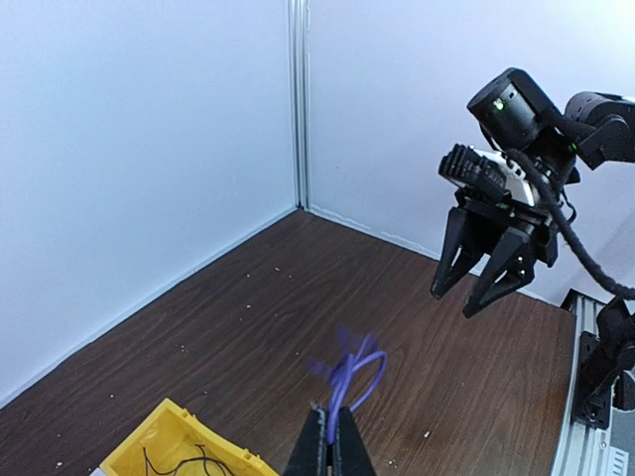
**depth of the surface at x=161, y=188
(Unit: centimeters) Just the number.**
55.6

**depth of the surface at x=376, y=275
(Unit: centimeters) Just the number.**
64.0

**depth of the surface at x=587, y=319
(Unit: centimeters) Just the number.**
50.7

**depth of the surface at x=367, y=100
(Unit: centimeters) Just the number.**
66.6

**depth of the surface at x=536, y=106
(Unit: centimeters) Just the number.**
24.6

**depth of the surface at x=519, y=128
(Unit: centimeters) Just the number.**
25.6

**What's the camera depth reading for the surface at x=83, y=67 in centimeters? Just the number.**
35.7

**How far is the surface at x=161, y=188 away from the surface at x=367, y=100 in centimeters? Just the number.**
45.6

